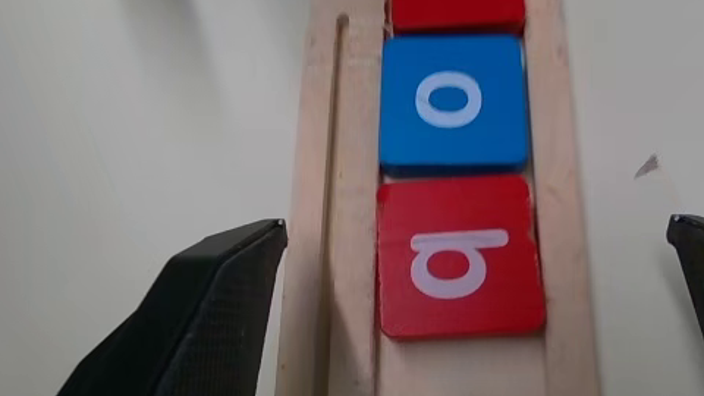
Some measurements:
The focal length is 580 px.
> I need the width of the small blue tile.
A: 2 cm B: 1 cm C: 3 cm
C
